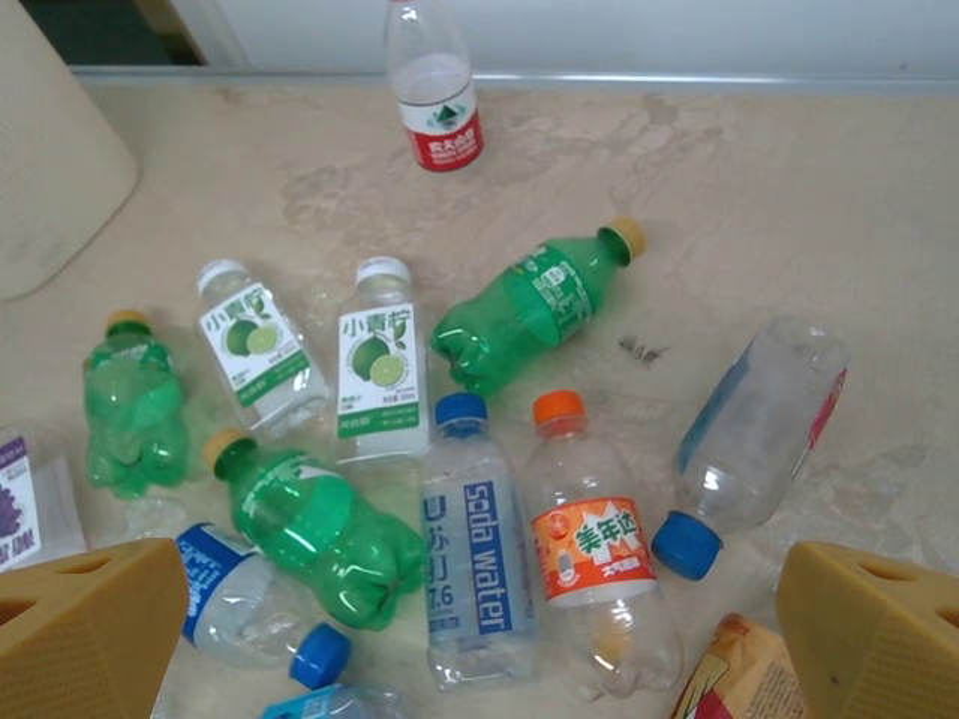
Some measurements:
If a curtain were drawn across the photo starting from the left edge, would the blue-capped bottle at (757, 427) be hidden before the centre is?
No.
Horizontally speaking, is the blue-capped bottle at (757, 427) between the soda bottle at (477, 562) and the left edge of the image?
No.
